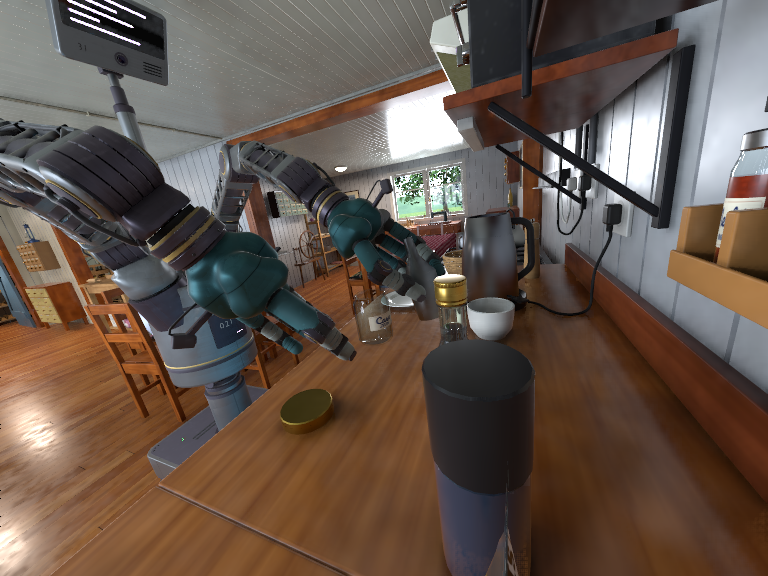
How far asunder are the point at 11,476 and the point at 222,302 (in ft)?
8.510

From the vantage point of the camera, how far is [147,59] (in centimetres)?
97.6

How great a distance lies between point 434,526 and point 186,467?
0.321 m

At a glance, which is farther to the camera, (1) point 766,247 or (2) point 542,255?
(2) point 542,255

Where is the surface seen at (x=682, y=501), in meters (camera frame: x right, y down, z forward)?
(0.266, 0.190, 0.245)

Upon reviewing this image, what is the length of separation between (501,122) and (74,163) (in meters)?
0.680

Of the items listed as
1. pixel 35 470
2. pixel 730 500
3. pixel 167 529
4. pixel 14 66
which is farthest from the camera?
pixel 35 470

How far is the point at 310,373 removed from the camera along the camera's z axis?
1.750 feet

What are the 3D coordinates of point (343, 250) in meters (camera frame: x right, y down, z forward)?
(-0.079, -0.074, 0.540)

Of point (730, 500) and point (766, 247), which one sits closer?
point (766, 247)

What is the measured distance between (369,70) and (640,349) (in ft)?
6.329

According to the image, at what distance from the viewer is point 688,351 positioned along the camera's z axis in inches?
13.06

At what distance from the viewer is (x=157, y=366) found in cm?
176.4

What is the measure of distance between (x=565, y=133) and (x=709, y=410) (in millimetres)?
1107

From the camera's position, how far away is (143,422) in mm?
1941

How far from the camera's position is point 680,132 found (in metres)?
0.366

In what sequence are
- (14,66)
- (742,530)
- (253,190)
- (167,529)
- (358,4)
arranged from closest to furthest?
1. (742,530)
2. (167,529)
3. (358,4)
4. (14,66)
5. (253,190)

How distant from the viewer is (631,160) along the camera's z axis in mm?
518

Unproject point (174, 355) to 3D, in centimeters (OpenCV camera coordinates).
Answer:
(-81.5, 26.3, 107.1)

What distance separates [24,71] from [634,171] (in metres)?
2.316

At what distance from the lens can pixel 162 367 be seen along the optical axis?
1780 millimetres

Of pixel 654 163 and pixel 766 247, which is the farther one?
pixel 654 163

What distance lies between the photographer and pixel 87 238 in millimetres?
748
